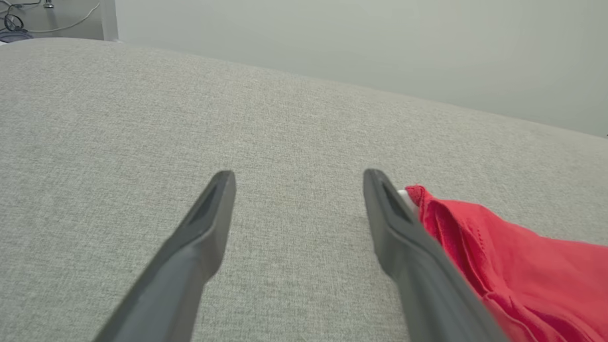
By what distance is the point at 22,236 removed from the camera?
16.9cm

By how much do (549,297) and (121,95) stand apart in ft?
1.141

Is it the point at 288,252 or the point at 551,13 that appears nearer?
the point at 288,252

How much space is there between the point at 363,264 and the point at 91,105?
0.832 feet

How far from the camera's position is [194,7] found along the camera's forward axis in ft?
1.893

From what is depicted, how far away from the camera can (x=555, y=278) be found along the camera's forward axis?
0.192 m

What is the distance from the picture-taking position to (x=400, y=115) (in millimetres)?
378

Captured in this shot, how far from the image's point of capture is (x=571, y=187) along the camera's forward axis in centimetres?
33.9

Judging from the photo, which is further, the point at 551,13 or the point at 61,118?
the point at 551,13

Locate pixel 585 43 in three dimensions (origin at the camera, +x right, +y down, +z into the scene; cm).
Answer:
(55.5, -25.2, 63.8)

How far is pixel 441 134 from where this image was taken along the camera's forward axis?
0.360 m

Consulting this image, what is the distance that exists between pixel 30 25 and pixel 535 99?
160.7 cm

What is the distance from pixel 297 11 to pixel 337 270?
1.725ft

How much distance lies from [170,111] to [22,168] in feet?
0.384

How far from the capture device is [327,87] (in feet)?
1.320

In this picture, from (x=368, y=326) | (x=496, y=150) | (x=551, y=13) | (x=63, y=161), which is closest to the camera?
(x=368, y=326)

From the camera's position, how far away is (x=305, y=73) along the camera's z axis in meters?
0.671

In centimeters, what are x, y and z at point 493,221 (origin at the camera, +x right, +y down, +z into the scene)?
(11.3, 3.0, 19.9)

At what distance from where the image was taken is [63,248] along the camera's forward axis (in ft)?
0.561

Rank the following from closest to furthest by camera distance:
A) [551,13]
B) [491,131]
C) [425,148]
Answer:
[425,148] → [491,131] → [551,13]

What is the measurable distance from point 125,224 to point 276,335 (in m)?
0.109

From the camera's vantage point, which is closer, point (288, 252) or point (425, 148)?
point (288, 252)

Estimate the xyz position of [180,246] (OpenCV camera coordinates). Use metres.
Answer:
(-0.028, 0.017, 0.073)
